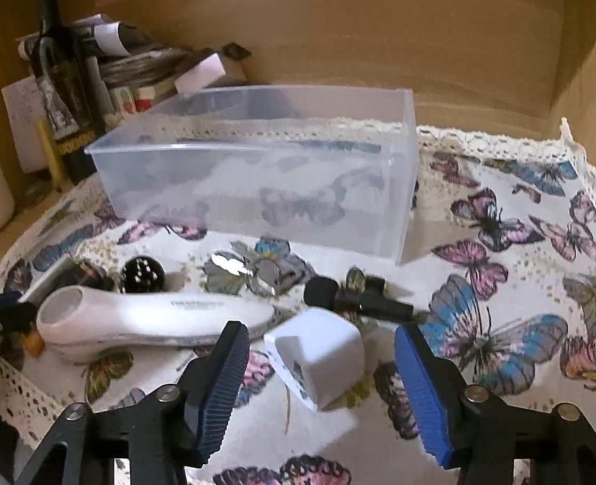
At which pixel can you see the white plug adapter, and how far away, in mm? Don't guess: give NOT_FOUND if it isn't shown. column 318, row 354, 123 mm
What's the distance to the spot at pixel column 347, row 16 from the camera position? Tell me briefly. The z-distance from the camera to the spot at pixel column 347, row 16 is 339 mm.
